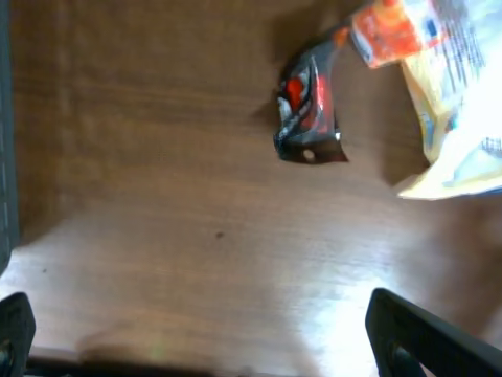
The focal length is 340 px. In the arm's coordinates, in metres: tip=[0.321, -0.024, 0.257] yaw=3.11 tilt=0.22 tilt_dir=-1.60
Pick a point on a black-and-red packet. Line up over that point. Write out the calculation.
Black-and-red packet: pixel (309, 110)
Spot straight below the gripper: (201, 160)
Offset right in the image ≈ 0.097 m
Offset up in the image ≈ 0.053 m
Image right, in the arm's axes = (cos(yaw), sin(yaw)) = (cos(3.11), sin(3.11)) = (-1.000, 0.032)
Image up, in the arm's axes = (-sin(yaw), cos(yaw)) = (-0.032, -1.000)
Move = offset right × image right + offset up × image up = 0.097 × (-1.000, 0.032) + 0.053 × (-0.032, -1.000) = (-0.099, -0.050) m
New position = tip + move = (0.321, -0.024) + (-0.099, -0.050) = (0.222, -0.074) m
Length of the move = √((-0.099)² + (-0.050)²) = 0.111 m
Lined up before moving (within 0.02 m)? 0.111 ≥ 0.02, so no
